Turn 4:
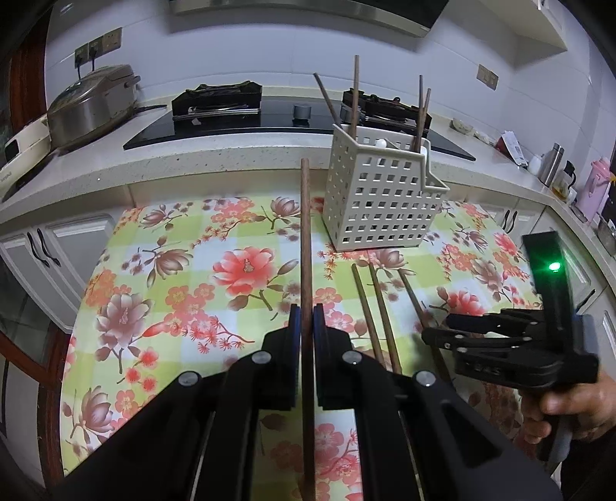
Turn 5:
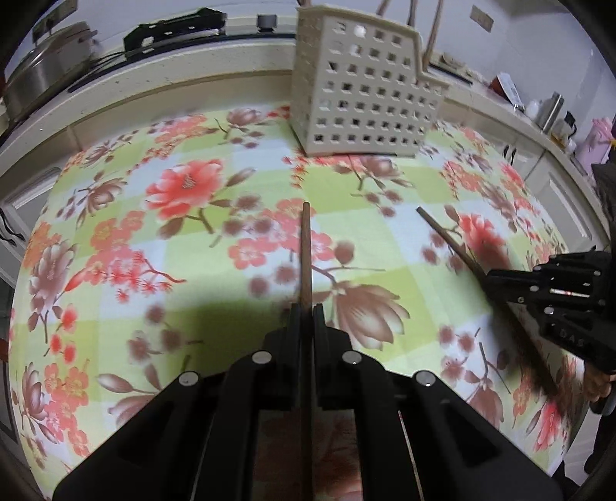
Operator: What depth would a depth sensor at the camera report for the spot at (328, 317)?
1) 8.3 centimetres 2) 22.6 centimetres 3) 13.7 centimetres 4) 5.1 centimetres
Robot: 3)
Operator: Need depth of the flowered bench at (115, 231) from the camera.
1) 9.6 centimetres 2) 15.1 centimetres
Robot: 2)
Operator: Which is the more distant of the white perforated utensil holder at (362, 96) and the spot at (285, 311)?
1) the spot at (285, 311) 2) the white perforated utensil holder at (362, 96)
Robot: 2)
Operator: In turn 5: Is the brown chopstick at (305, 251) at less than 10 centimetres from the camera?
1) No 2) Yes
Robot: 1)
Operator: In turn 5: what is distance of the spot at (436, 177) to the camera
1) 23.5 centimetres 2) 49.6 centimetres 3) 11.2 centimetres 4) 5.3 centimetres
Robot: 1)
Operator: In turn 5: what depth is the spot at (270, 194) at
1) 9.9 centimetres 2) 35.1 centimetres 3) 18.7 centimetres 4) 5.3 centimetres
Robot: 3)
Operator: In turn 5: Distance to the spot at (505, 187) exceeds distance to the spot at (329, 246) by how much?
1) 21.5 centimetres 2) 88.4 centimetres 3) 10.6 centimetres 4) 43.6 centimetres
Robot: 3)
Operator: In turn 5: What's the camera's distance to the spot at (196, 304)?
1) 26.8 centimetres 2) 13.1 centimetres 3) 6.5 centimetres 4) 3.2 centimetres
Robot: 2)
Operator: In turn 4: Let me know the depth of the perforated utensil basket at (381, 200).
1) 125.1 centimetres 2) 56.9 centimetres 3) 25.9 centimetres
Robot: 3)
